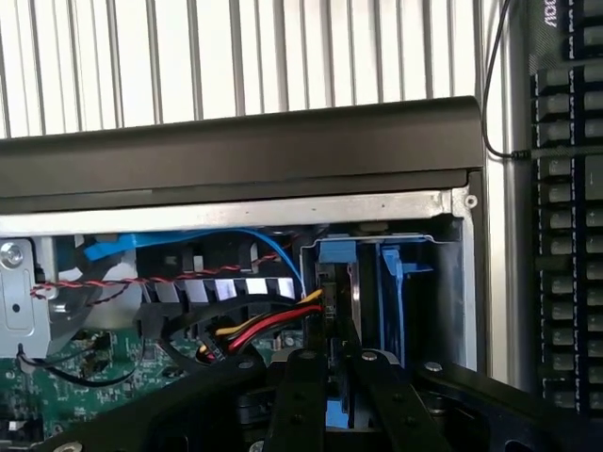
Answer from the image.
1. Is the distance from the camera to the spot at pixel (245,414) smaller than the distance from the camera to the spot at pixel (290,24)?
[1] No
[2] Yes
2
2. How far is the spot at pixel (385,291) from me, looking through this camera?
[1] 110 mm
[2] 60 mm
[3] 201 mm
3
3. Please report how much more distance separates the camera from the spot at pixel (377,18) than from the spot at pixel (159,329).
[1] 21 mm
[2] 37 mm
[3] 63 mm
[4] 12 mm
3
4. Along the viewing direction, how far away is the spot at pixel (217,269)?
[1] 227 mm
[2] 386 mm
1
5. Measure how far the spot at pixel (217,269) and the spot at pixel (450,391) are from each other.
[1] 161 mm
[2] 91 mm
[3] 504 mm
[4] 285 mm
1
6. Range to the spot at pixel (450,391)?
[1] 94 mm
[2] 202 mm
1
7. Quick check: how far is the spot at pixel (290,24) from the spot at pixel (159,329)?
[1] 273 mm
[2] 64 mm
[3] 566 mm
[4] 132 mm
1
